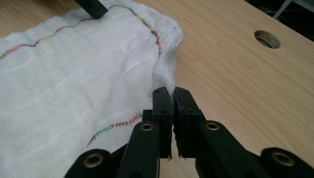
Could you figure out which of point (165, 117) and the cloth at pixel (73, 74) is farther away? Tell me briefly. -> The cloth at pixel (73, 74) sits farther back.
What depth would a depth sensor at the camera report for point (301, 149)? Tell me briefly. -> Approximately 18.1 centimetres.
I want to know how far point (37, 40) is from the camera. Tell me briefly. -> I'd say 20.2 centimetres.
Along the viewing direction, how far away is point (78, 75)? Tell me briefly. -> Approximately 17.9 centimetres.
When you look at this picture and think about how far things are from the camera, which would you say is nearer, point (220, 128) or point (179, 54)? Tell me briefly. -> The nearer one is point (220, 128).
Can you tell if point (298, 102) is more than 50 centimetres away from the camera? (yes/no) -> No
